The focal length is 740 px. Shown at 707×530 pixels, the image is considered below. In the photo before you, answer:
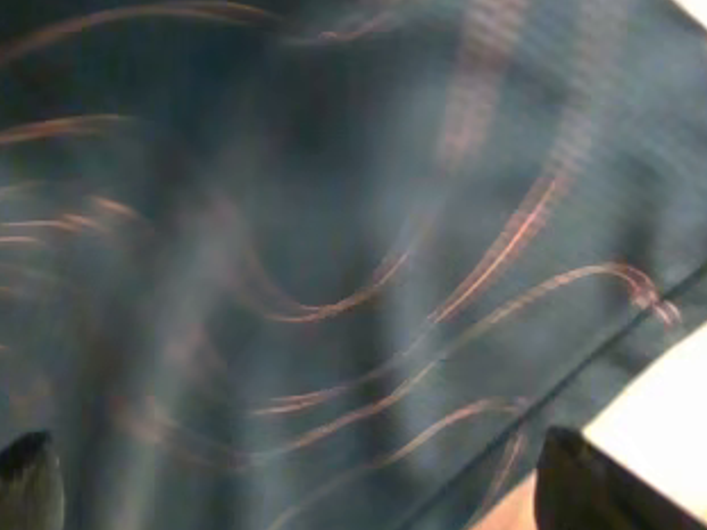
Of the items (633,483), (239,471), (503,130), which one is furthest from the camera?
(239,471)

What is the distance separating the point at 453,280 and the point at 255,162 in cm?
4.5

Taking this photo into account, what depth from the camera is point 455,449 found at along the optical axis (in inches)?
6.66

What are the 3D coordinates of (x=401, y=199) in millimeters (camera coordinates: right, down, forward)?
(8, -12, 134)

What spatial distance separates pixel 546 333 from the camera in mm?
153

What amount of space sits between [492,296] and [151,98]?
0.074 meters

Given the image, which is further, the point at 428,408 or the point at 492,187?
the point at 428,408

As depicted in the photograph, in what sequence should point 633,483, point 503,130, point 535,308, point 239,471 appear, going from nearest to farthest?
point 633,483, point 503,130, point 535,308, point 239,471

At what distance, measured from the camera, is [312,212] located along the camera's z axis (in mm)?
134

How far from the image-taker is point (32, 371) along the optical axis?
150 millimetres

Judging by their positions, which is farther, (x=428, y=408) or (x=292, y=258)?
(x=428, y=408)

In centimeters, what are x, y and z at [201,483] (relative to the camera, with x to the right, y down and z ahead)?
(-3.5, 5.0, 17.1)

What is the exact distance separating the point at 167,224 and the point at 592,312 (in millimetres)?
85

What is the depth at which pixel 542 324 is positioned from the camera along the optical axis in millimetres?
151

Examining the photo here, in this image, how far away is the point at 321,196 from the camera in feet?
0.434

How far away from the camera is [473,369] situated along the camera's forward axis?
0.157 meters

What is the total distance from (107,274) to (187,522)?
0.236 ft

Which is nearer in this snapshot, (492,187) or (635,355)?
(492,187)

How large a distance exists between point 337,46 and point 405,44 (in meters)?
0.011

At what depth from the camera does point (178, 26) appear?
11.4cm

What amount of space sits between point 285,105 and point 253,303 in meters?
0.042

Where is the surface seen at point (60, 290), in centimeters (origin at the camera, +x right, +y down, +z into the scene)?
(-5.7, 0.5, 14.0)

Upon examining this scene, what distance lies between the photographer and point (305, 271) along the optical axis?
0.463 ft
